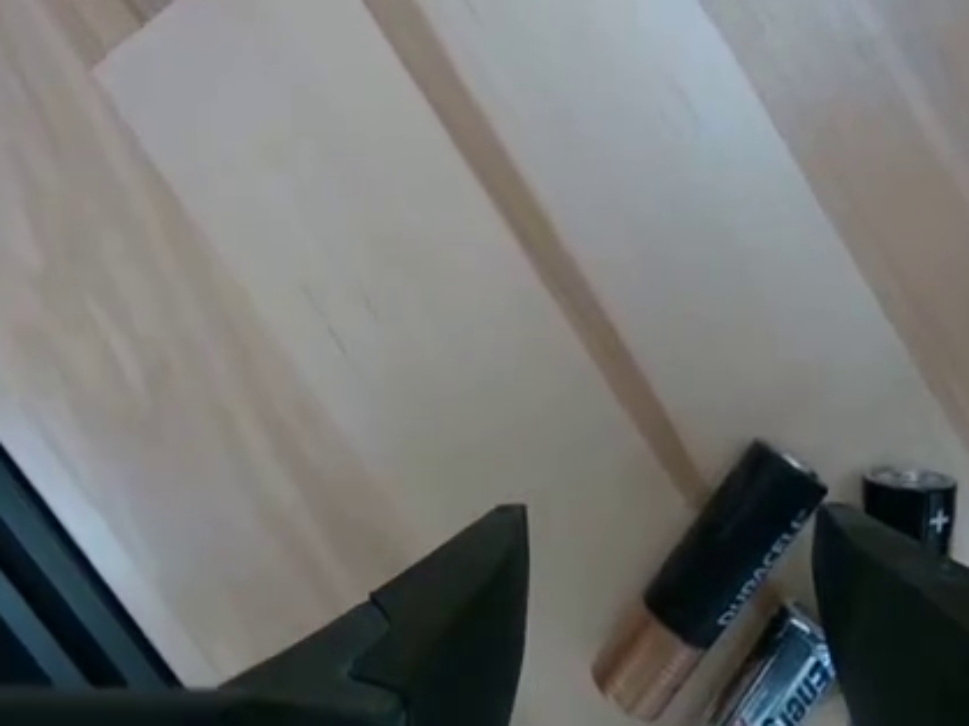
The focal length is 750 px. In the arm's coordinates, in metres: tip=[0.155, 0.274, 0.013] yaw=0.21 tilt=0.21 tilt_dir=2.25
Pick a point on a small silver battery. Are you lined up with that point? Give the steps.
Small silver battery: pixel (775, 692)
Spot straight below the gripper: (672, 503)
Gap right in the picture ≈ 0.018 m
Gap up in the picture ≈ -0.030 m
Picture right, in the arm's axes = (cos(yaw), sin(yaw)) = (cos(0.21), sin(0.21)) = (0.978, 0.208)
Picture up, in the arm's axes = (-sin(yaw), cos(yaw)) = (-0.208, 0.978)
Move = gap right · picture right + gap up · picture up = 0.018 · (0.978, 0.208) + (-0.030) · (-0.208, 0.978) = (0.024, -0.026) m
New position = tip + move = (0.155, 0.274) + (0.024, -0.026) = (0.179, 0.248) m
Length of the move = √(0.024² + (-0.026)²) = 0.035 m
Lined up (within 0.02 m)? 0.035 ≥ 0.02, so no
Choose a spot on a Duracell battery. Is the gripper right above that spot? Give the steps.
Duracell battery: pixel (768, 495)
Spot straight below the gripper: (672, 503)
Gap right in the picture ≈ 0.015 m
Gap up in the picture ≈ 0.004 m
Picture right, in the arm's axes = (cos(yaw), sin(yaw)) = (cos(0.21), sin(0.21)) = (0.978, 0.208)
Picture up, in the arm's axes = (-sin(yaw), cos(yaw)) = (-0.208, 0.978)
Move = gap right · picture right + gap up · picture up = 0.015 · (0.978, 0.208) + 0.004 · (-0.208, 0.978) = (0.014, 0.007) m
New position = tip + move = (0.155, 0.274) + (0.014, 0.007) = (0.169, 0.281) m
Length of the move = √(0.014² + 0.007²) = 0.016 m
Lined up (within 0.02 m)? 0.016 < 0.02, so yes
